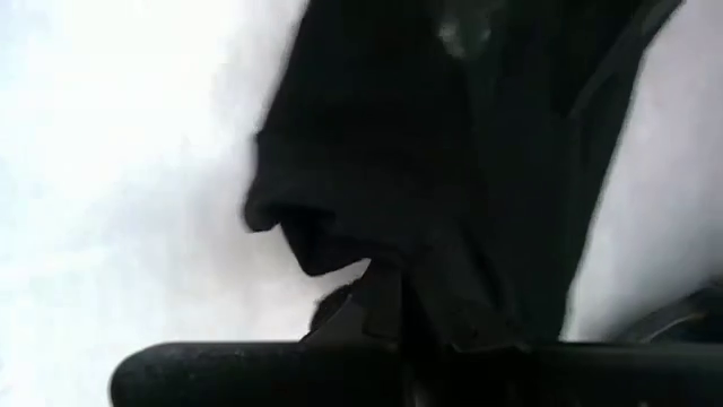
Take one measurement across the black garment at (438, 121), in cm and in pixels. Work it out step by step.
Physical size ~ 19.1 cm
Edge pixels: (283, 77), (606, 169)
Apparent size = sqrt((606 - 283)**2 + (169 - 77)**2) = 336 px
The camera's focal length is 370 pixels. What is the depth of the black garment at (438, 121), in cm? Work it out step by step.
Depth = focal length * physical size / apparent size = 370 * 19.1 / 336 = 21.0 cm
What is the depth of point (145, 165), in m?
0.174
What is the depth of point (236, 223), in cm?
18.3
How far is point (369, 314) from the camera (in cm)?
6.6
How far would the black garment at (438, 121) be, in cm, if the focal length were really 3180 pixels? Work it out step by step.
Depth = focal length * physical size / apparent size = 3180 * 19.1 / 336 = 180.8 cm
